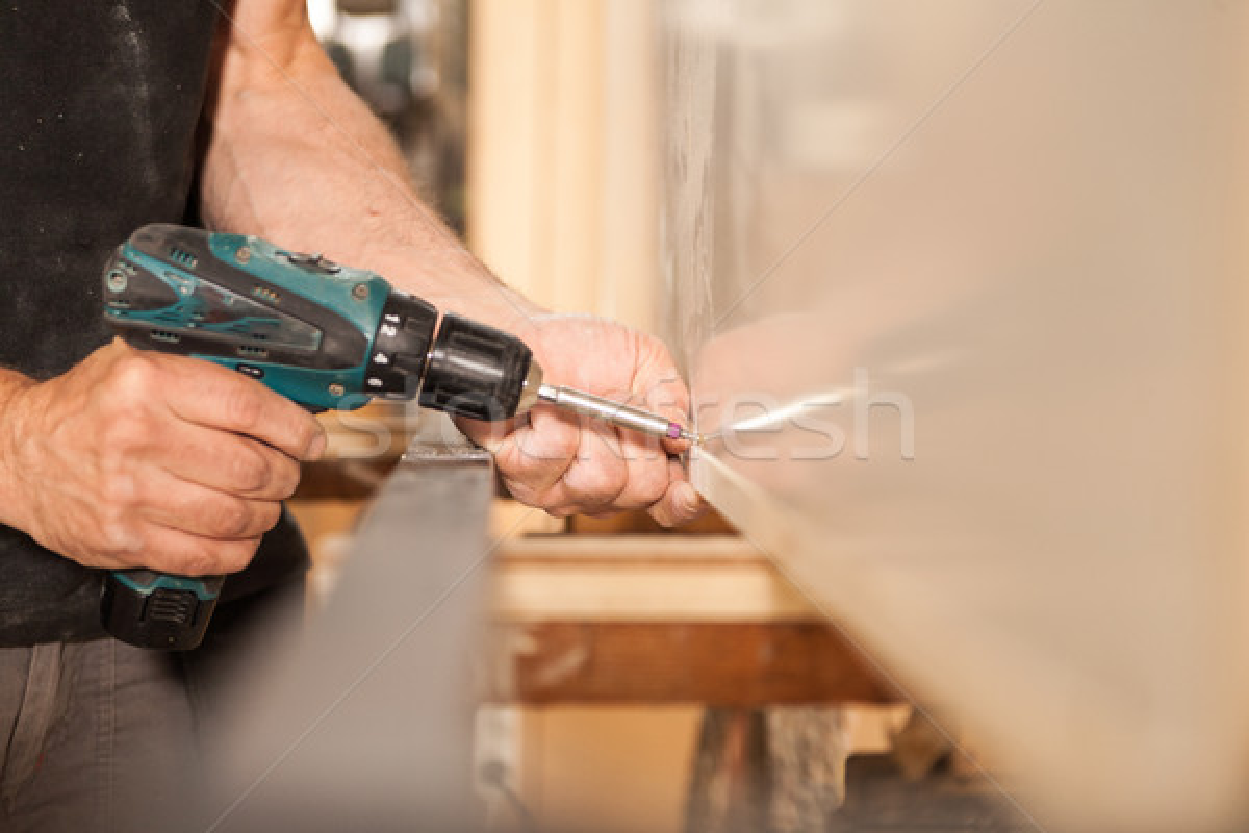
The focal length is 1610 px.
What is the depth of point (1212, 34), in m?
0.383
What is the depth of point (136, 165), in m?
0.752
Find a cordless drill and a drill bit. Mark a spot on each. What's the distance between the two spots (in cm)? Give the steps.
Cordless drill: at (304, 363), depth ≈ 66.4 cm
Drill bit: at (615, 413), depth ≈ 71.7 cm
Offset in the image plane ≈ 12.9 cm
Depth offset = 71.7 - 66.4 = 5.3 cm
Straight-line distance = √(offset in the image plane² + depth offset²) = √(12.9² + 5.3²) = 13.9 cm
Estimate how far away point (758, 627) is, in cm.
101.8
